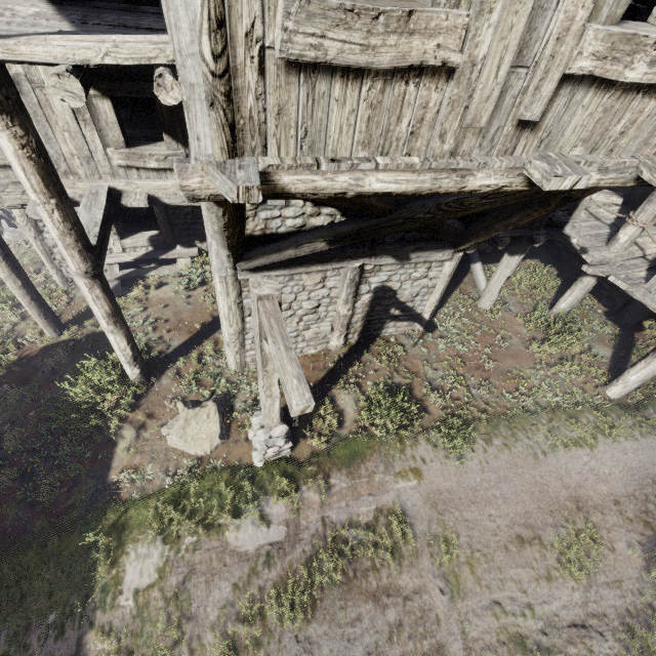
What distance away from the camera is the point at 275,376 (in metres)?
4.73

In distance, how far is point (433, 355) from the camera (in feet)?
28.7

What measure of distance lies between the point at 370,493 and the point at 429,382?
3115mm

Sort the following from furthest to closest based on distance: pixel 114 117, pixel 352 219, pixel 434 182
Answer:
pixel 114 117 > pixel 352 219 > pixel 434 182

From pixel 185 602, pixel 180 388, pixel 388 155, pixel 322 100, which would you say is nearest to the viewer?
pixel 322 100

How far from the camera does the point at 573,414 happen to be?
7.75 meters

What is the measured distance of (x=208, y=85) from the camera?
2.13m

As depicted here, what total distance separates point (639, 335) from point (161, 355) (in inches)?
537

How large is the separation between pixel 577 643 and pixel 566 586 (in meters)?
0.72

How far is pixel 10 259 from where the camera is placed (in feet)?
24.2

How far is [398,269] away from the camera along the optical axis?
7.15 m

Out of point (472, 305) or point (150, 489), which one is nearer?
point (150, 489)

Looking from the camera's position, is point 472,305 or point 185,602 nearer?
point 185,602

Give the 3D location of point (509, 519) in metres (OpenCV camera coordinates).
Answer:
(3.47, 3.64, 6.25)

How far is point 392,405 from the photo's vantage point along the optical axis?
7.48m

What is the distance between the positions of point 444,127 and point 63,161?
23.4 ft

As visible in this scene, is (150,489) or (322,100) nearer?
(322,100)

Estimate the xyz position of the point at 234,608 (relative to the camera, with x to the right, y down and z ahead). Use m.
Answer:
(-1.52, 4.55, 5.33)

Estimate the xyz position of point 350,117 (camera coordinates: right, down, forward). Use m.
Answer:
(0.17, -1.65, 2.57)

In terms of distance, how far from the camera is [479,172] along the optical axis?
10.4 ft

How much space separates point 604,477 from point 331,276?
7015 mm

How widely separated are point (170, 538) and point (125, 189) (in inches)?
272

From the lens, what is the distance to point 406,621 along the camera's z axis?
5285mm
